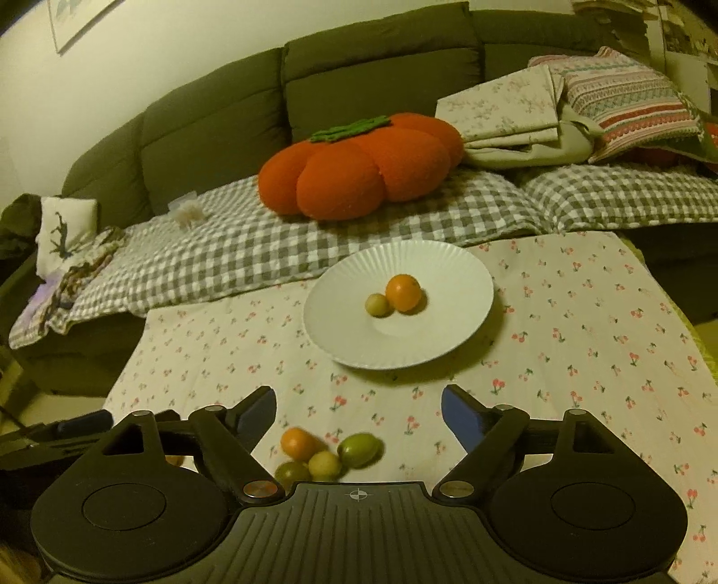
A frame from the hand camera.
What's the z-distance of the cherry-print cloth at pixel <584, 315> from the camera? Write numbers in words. Thirty-one centimetres
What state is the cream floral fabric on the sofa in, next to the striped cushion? Folded
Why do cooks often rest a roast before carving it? Resting helps the meat keep more of its juices when it is cut.
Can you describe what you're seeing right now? My gripper is over a table with a patterned cloth, where small round fruits sit on and beside a white plate, and behind it is a dark sofa with checked covers and cushions.
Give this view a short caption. A robot gripper reaches towards small fruits on a table in a living room.
